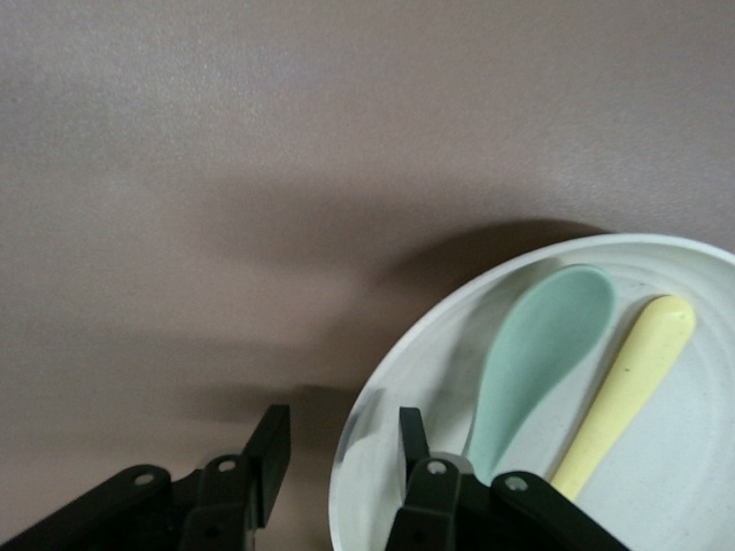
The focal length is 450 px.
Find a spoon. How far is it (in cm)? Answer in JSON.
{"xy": [539, 344], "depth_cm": 16.6}
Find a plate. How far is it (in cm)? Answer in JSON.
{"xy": [666, 482], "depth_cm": 20.3}
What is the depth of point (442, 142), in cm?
15.7
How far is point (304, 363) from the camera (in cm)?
17.2
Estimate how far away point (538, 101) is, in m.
0.157
